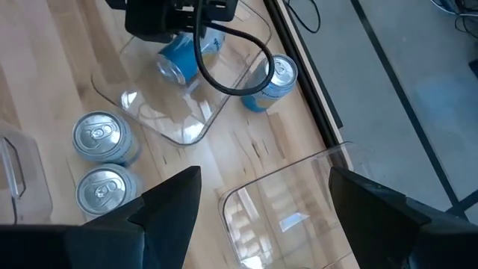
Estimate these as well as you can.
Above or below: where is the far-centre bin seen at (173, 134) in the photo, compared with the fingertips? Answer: Above
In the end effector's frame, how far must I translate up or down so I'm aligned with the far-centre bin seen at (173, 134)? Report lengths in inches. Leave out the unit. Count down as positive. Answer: 3.6
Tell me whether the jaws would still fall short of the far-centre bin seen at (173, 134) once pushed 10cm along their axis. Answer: Yes
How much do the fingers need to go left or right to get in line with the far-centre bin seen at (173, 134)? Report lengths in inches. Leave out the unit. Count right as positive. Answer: -5.2
